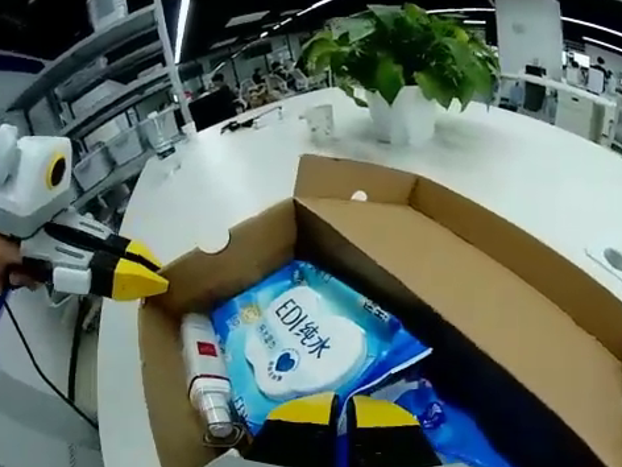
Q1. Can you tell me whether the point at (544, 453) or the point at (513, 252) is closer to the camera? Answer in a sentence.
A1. Checking the point at (544, 453) against the point at (513, 252), the one with less depth is the point at (544, 453).

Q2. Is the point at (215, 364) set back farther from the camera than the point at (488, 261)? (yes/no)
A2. no

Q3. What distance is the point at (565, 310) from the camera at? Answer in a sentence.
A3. By my estimate, the point at (565, 310) is 153 mm from the camera.

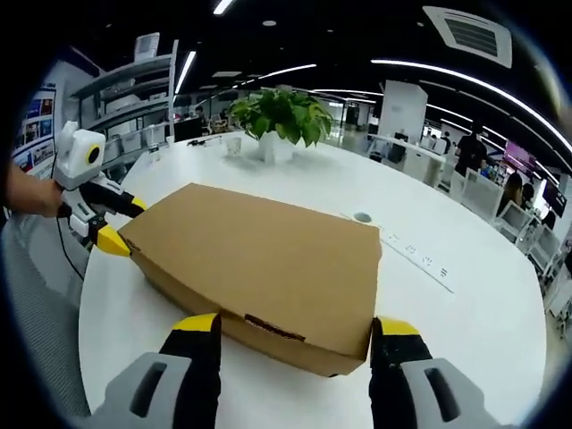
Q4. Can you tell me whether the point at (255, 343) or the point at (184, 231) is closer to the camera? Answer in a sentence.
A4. Checking the point at (255, 343) against the point at (184, 231), the one with less depth is the point at (255, 343).

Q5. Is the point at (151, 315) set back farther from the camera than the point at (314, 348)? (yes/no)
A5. yes

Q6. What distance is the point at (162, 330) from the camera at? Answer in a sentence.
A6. By my estimate, the point at (162, 330) is 163 mm from the camera.

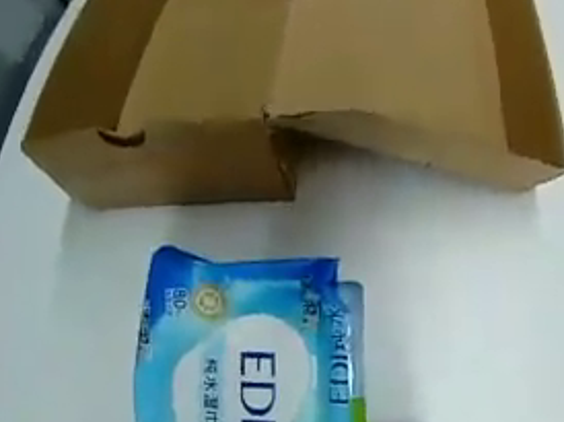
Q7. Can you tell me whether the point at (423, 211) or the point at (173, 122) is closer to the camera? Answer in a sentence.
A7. Checking the point at (423, 211) against the point at (173, 122), the one with less depth is the point at (173, 122).

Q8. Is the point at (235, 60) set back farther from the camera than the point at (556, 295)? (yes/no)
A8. yes

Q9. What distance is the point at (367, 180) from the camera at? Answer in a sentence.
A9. By my estimate, the point at (367, 180) is 262 mm from the camera.

